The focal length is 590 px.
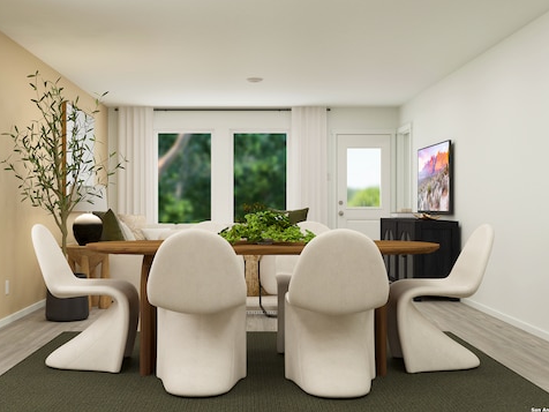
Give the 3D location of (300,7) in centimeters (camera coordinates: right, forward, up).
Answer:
(19, 429, 144)

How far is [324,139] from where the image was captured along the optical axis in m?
8.56

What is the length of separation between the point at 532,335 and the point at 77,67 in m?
4.88

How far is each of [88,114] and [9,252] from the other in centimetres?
290

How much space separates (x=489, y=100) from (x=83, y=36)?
3.66m

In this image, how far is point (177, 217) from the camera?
36.1ft

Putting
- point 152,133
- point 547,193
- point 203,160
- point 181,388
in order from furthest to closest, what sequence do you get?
1. point 203,160
2. point 152,133
3. point 547,193
4. point 181,388

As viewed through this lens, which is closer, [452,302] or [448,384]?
[448,384]

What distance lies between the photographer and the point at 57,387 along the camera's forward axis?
2.98m

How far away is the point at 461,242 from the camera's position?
20.3 ft

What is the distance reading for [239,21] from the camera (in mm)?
4604

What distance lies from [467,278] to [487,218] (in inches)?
86.1

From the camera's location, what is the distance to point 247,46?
17.4 ft

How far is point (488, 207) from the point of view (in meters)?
5.51

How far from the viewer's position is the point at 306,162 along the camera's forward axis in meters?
8.53

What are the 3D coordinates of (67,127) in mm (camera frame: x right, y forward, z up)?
(-2324, 6514, 881)

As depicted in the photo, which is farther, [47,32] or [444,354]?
[47,32]

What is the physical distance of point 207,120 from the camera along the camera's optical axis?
8632mm

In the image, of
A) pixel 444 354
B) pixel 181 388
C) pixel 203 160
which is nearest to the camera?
pixel 181 388

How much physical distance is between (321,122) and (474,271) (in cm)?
534

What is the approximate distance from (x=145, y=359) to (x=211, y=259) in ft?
2.88

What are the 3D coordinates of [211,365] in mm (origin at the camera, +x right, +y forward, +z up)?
(-316, 2948, -799)

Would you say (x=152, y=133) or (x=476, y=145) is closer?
(x=476, y=145)
